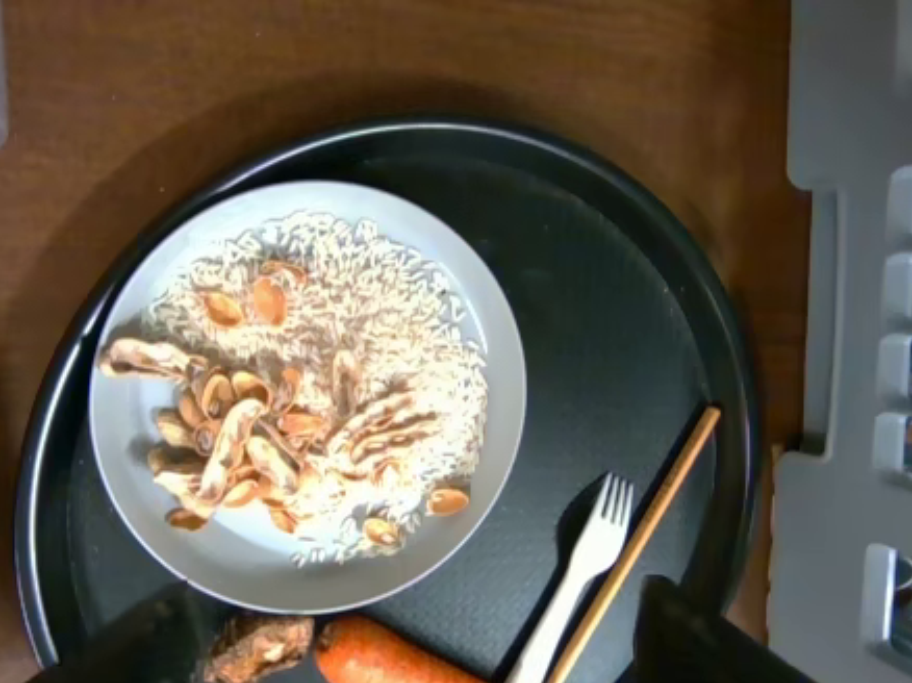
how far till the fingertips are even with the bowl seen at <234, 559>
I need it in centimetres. 16.2cm
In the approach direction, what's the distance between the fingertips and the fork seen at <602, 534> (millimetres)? 211mm
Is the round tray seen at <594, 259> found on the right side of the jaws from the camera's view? yes
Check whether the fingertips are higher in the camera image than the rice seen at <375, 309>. no
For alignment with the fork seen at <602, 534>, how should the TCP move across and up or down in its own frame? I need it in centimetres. 9.5cm right, 15.8cm down
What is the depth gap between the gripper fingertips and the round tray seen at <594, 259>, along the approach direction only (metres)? 0.264m
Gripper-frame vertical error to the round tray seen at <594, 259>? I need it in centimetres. 2.5cm down
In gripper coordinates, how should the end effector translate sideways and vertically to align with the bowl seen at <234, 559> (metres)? 0.083m left, 0.132m down
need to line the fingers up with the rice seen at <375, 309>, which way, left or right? left
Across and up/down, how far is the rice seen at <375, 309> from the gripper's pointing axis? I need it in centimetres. 2.0cm left, 3.2cm down
